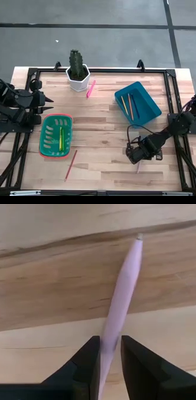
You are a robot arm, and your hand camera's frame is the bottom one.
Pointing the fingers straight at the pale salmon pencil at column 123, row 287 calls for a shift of 0.004 m to the right and 0.032 m up.
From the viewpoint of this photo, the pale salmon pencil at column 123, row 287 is 0.098 m away.
